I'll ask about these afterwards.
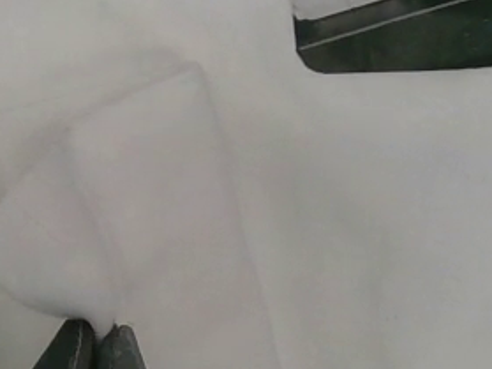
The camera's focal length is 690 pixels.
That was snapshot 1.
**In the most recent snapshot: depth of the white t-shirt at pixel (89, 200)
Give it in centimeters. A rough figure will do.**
It's 16 cm away.

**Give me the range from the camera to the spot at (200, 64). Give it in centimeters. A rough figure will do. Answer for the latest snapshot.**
Around 18 cm.

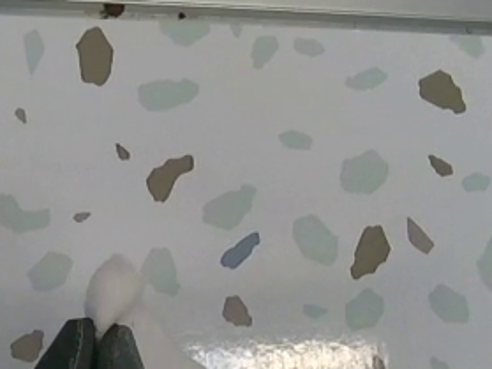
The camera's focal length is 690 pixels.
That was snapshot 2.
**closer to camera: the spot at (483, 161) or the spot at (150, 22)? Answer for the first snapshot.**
The spot at (150, 22) sits closer.

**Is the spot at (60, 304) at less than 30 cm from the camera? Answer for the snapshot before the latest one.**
yes

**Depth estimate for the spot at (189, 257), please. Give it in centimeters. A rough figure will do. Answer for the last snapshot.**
The camera is 22 cm from the spot at (189, 257).

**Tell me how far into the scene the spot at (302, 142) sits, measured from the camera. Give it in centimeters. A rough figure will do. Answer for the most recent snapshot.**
It's about 24 cm away.

